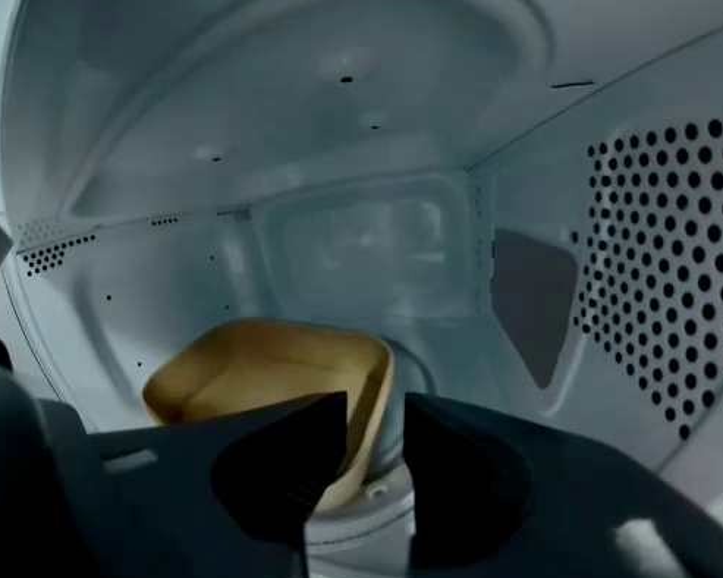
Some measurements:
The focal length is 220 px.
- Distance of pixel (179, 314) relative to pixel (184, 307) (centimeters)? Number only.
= 0.9
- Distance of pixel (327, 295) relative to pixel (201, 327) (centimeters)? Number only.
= 15.6
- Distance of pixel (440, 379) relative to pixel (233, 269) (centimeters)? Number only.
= 26.4
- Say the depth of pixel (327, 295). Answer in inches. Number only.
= 11.6
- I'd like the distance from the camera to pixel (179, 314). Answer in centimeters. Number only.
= 19.5
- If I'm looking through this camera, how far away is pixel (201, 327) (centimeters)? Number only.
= 21.9
